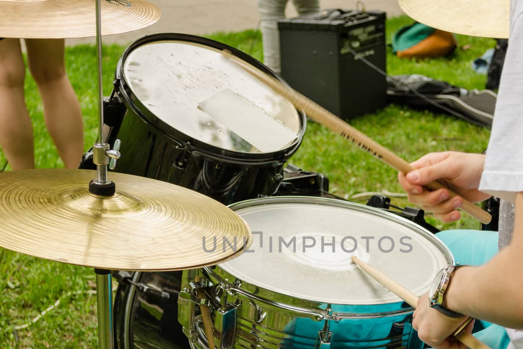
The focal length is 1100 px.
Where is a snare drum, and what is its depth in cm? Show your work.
Location: (308, 284)
Opposite edges: (179, 319), (446, 247)
Apparent span = √((446 − 179)² + (319 − 247)²) = 277 px
Physical span ≈ 37.9 cm
Depth = focal length × physical span ÷ apparent span = 1100 × 37.9 ÷ 277 = 150.5 cm
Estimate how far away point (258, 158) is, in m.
1.681
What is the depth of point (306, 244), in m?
1.598
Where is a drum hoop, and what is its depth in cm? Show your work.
Location: (311, 304)
Opposite edges: (210, 275), (444, 244)
Apparent span = √((444 − 210)² + (275 − 244)²) = 236 px
Physical span ≈ 31.7 cm
Depth = focal length × physical span ÷ apparent span = 1100 × 31.7 ÷ 236 = 147.8 cm
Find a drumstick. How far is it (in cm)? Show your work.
Location: (354, 134)
Opposite edges: (222, 50), (490, 219)
Apparent span = √((490 − 222)² + (219 − 50)²) = 317 px
Physical span ≈ 39.6 cm
Depth = focal length × physical span ÷ apparent span = 1100 × 39.6 ÷ 317 = 137.4 cm
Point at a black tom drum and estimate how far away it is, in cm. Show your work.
Location: (190, 129)
Opposite edges: (117, 67), (282, 177)
Apparent span = √((282 − 117)² + (177 − 67)²) = 198 px
Physical span ≈ 30.7 cm
Depth = focal length × physical span ÷ apparent span = 1100 × 30.7 ÷ 198 = 170.6 cm
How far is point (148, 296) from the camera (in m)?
1.733
